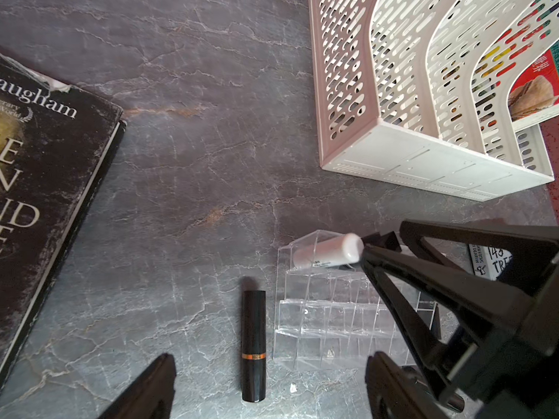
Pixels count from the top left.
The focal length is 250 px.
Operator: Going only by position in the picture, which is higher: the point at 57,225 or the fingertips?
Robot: the point at 57,225
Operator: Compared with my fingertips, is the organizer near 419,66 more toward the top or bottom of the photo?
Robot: top
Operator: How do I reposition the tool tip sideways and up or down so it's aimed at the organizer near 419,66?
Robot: right: 16.3 centimeters, up: 10.7 centimeters
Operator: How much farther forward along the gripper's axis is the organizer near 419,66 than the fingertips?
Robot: approx. 25.6 centimeters
